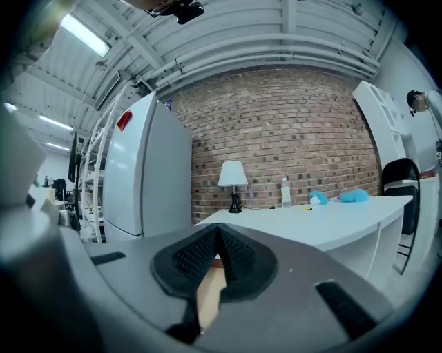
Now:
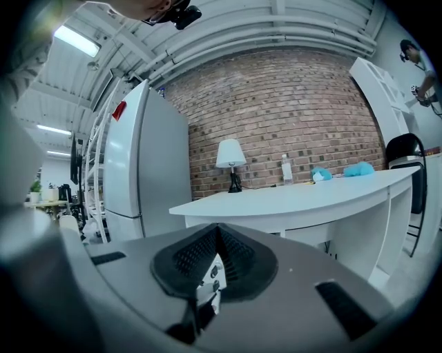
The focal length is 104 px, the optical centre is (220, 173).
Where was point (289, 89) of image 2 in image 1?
[293, 112]
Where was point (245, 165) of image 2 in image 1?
[246, 185]
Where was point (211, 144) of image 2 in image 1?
[214, 161]
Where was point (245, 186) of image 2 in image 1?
[245, 206]
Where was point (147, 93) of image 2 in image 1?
[154, 107]
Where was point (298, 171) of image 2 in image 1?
[297, 193]
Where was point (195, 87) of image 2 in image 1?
[201, 100]
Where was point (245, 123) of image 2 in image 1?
[248, 143]
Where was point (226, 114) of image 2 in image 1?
[230, 132]
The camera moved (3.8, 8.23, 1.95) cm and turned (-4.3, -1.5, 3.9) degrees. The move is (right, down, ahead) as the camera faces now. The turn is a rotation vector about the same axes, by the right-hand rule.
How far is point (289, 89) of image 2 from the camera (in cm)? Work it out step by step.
Same point in image 1: (293, 112)
Lens distortion: too large to triangulate
Depth ~ 70.4 cm
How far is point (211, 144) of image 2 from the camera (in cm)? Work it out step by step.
Same point in image 1: (214, 161)
Lens distortion: small
Without the rotation = (214, 161) rotated by (4.3, 1.5, -3.9) degrees = (216, 153)
Shift in y = 153 - 144 = 9 px, too small to triangulate
Depth ~ 91.7 cm
